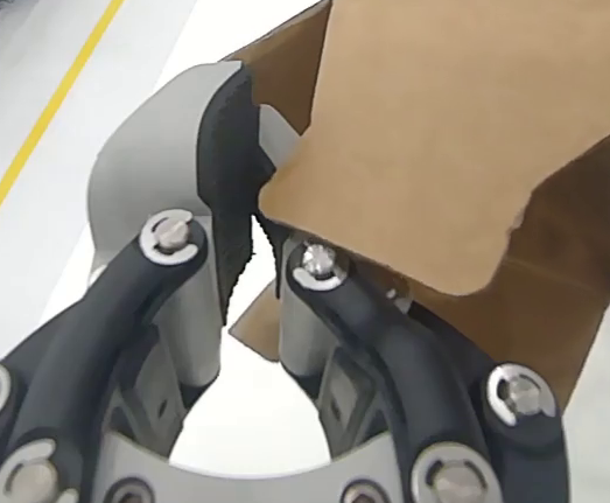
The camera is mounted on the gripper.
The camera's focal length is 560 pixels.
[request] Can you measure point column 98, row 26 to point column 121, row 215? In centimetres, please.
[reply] 230.2
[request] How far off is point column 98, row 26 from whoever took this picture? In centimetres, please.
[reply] 207.0
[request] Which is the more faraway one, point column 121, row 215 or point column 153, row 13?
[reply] point column 153, row 13
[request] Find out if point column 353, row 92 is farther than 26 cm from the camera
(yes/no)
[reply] no
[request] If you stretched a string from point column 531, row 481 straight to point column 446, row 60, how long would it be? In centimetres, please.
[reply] 7.2
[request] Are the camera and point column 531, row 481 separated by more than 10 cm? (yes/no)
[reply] no
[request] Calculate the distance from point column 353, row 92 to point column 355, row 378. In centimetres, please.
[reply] 5.6
